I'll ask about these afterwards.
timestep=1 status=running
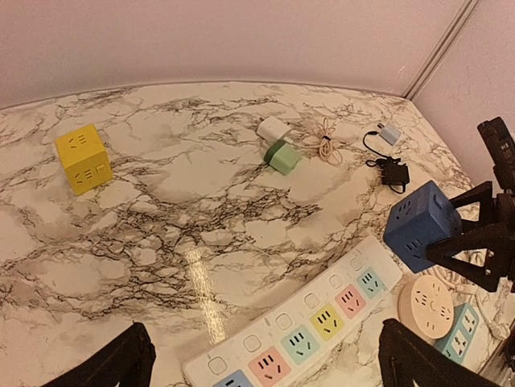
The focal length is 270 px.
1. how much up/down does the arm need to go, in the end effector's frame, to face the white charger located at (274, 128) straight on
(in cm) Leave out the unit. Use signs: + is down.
-1.0
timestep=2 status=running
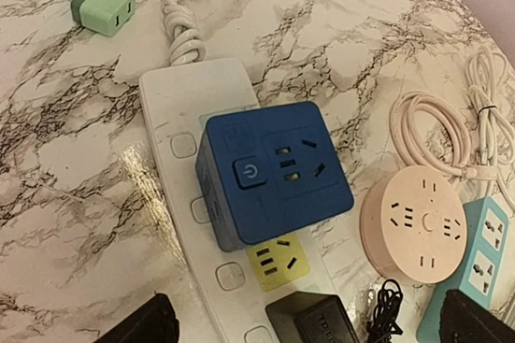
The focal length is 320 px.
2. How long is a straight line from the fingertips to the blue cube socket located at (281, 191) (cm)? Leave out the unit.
5.7
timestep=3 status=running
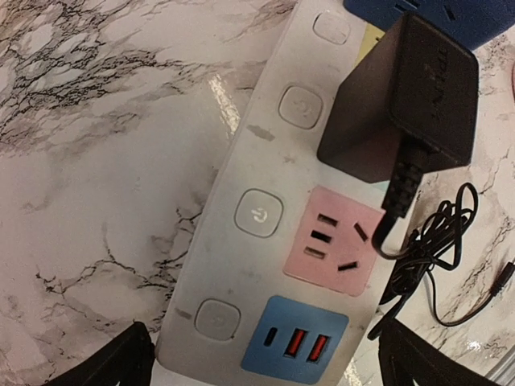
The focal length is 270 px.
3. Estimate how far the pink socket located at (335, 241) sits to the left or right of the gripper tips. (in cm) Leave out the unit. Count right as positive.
+2.5
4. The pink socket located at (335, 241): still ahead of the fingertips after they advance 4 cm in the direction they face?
No
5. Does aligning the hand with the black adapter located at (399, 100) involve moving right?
Yes
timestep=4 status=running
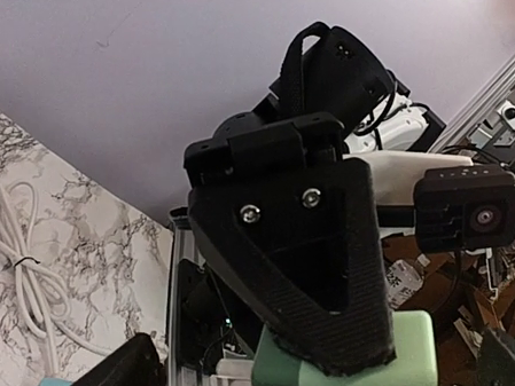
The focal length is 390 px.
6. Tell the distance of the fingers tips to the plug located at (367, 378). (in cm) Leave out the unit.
2.0
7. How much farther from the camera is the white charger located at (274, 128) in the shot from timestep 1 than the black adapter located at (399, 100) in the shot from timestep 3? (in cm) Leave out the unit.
39.0
